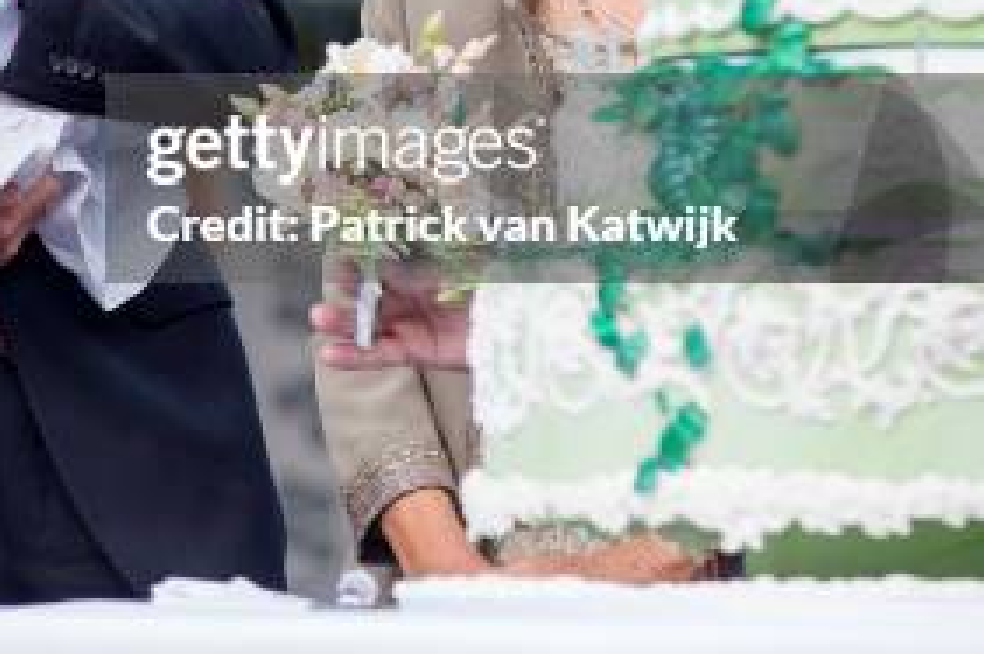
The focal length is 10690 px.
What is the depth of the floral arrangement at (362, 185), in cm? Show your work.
Edges: (362, 38), (364, 350)
True span ≈ 30.5 cm
Apparent span = √((364 - 362)² + (350 - 38)²) = 312 px
Distance from the camera = focal length × true span / apparent span = 10690 × 30.5 / 312 = 1045.0 cm
